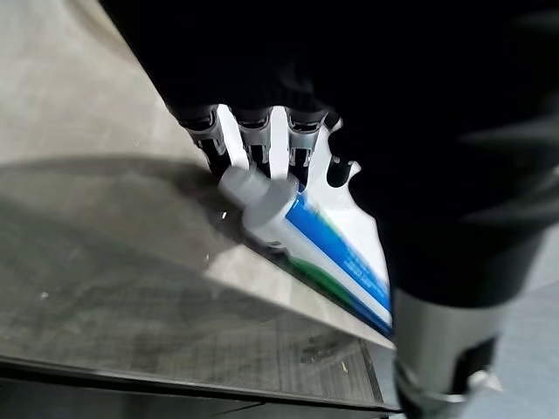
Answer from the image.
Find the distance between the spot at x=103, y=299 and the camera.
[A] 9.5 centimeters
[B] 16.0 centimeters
[B] 16.0 centimeters
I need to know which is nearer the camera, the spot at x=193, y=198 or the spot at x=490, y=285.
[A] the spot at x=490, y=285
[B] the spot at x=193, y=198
[A] the spot at x=490, y=285
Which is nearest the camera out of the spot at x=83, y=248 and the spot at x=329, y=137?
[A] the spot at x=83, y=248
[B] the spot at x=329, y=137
[B] the spot at x=329, y=137
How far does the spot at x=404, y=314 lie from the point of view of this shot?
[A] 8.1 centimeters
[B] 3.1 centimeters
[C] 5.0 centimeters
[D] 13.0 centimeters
[A] 8.1 centimeters
